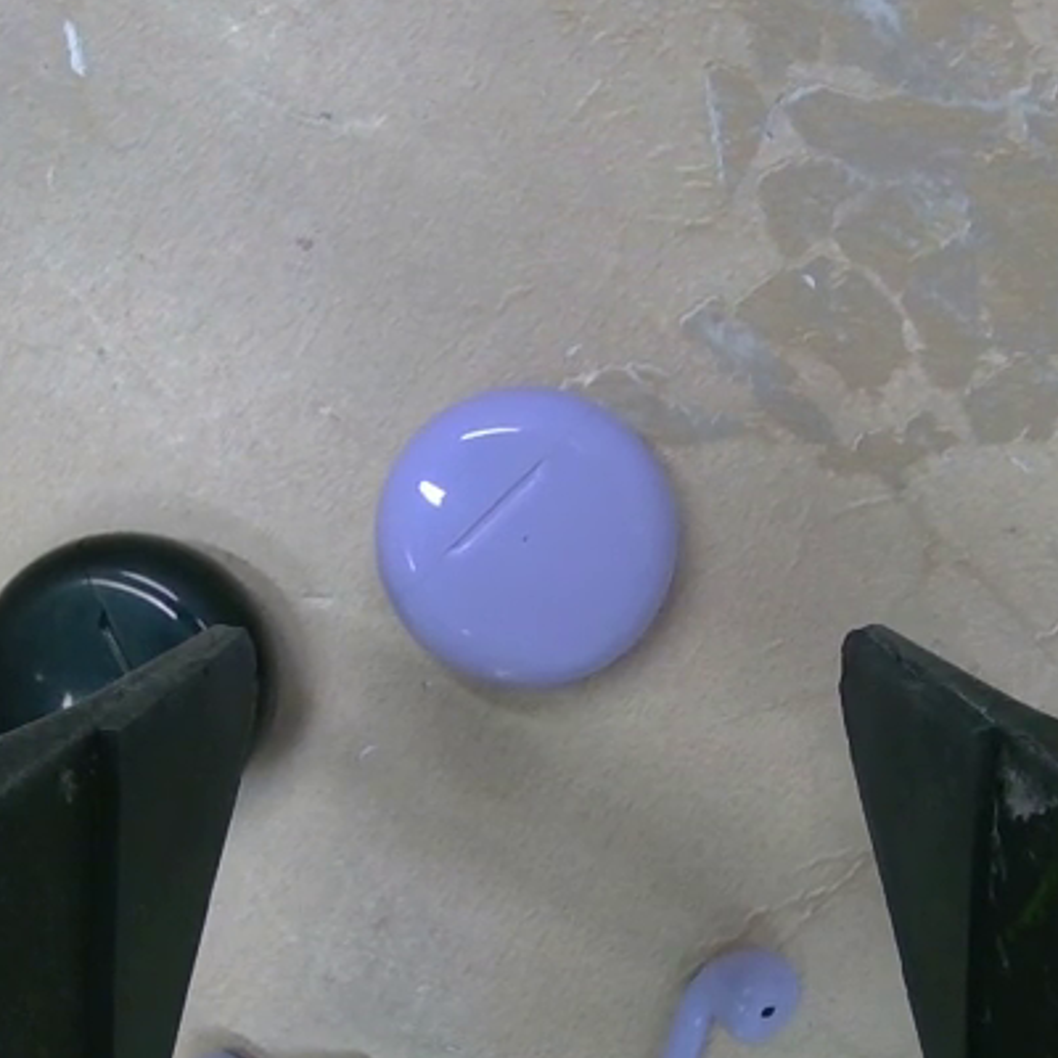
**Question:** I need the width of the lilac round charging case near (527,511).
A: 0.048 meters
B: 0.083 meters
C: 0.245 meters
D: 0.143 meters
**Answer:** A

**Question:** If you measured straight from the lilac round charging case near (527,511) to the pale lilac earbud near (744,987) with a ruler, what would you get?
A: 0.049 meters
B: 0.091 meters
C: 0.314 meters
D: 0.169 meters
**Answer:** B

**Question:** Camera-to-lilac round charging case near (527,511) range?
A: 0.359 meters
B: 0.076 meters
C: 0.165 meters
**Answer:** C

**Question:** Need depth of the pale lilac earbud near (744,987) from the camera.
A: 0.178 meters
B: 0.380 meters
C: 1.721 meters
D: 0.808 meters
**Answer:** A

